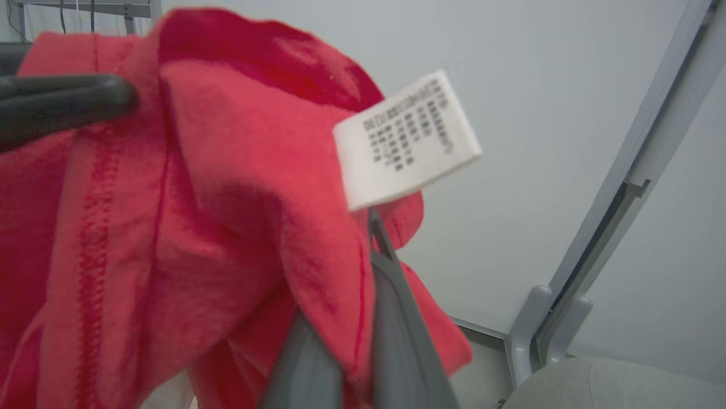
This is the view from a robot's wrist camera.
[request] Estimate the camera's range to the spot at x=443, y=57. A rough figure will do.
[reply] around 471 millimeters
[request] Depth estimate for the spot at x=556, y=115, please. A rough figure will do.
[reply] around 449 millimeters
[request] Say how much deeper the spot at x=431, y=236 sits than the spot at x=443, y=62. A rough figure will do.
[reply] around 135 millimeters
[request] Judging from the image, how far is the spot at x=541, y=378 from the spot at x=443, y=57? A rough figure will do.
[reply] around 504 millimeters
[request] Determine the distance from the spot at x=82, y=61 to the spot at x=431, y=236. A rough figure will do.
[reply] around 594 millimeters
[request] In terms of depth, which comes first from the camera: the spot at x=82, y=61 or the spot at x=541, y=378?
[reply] the spot at x=82, y=61
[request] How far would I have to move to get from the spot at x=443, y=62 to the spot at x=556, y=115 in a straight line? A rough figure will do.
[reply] around 207 millimeters
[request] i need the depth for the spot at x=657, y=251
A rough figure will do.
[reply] around 471 millimeters
